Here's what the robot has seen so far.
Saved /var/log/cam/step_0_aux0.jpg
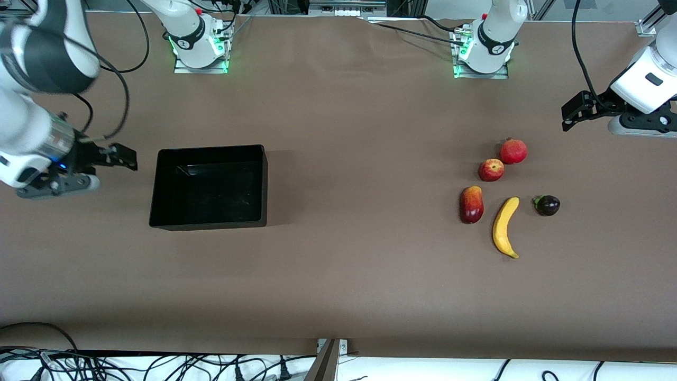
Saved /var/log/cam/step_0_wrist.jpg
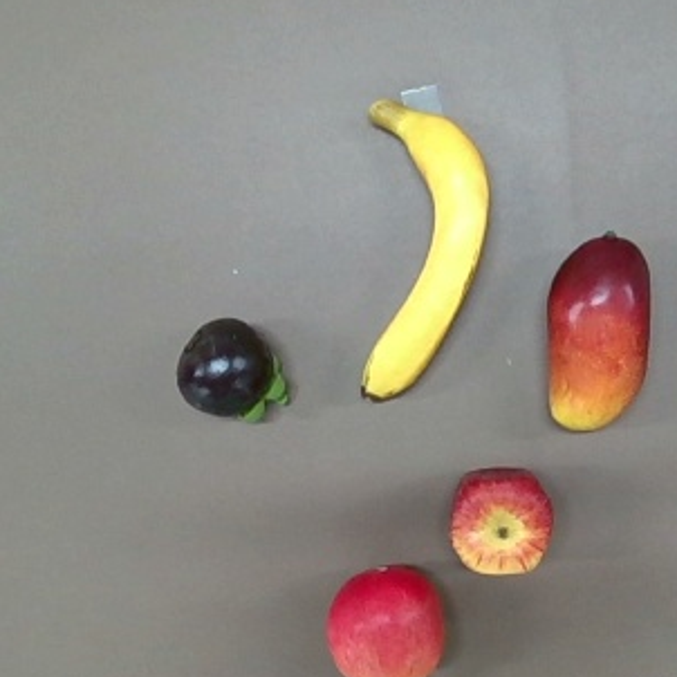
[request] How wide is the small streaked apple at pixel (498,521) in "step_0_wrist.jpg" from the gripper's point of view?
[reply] About 61mm.
